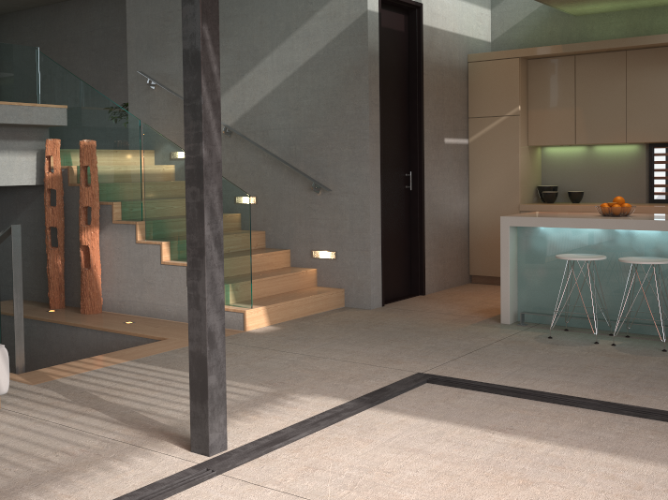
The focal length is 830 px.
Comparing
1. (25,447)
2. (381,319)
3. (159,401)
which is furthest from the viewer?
(381,319)

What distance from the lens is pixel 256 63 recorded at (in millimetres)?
8311

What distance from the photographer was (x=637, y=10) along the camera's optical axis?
870 cm

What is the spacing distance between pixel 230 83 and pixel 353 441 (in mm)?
5289

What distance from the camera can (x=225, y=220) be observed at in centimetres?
694

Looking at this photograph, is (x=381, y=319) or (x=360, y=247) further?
(x=360, y=247)

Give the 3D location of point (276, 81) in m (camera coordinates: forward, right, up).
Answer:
(8.18, -0.57, 1.68)

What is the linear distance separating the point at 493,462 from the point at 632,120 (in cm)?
564

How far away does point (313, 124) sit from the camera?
7.97 metres

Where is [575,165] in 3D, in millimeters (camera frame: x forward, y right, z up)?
(9230, 2676, 943)

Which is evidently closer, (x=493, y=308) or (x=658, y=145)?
(x=493, y=308)

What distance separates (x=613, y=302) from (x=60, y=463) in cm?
451

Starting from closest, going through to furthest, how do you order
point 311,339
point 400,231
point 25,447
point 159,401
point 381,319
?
1. point 25,447
2. point 159,401
3. point 311,339
4. point 381,319
5. point 400,231

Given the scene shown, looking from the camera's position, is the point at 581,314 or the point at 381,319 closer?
the point at 581,314

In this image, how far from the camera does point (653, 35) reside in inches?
317

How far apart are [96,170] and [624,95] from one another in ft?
17.4

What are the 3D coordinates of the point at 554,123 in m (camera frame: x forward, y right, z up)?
(8.93, 2.37, 1.37)

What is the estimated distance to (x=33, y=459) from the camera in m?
3.84

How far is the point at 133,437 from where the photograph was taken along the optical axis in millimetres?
4140

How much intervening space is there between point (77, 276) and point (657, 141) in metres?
5.90

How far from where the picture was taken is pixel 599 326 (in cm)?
673

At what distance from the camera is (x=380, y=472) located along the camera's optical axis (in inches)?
146

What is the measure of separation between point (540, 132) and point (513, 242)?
2.47 metres
